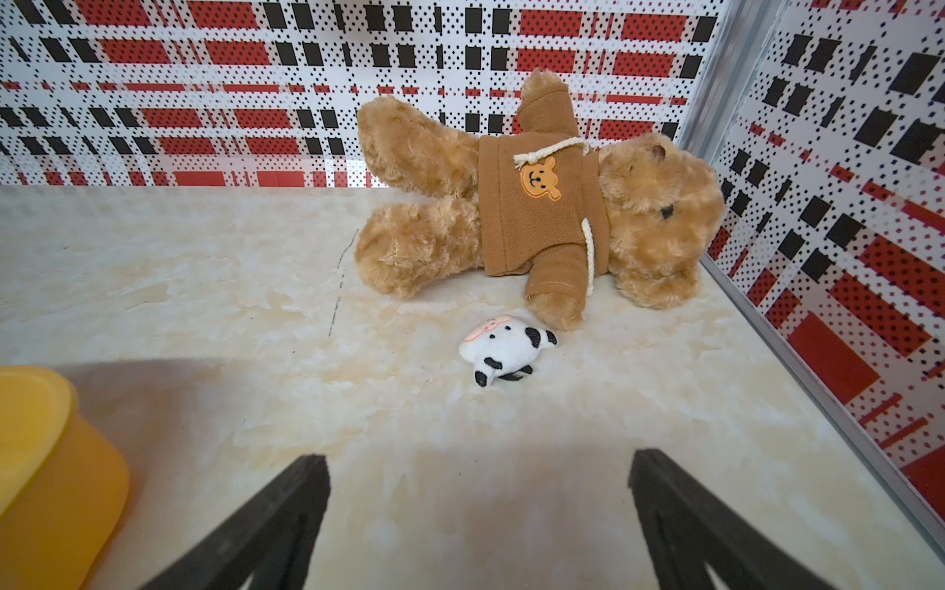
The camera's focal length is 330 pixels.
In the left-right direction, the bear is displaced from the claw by 4.8 cm to the right.
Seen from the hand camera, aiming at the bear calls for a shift up.
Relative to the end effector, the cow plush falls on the right.
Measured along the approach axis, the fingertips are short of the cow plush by 12.8 cm.
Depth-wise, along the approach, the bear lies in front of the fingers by 20.5 cm.
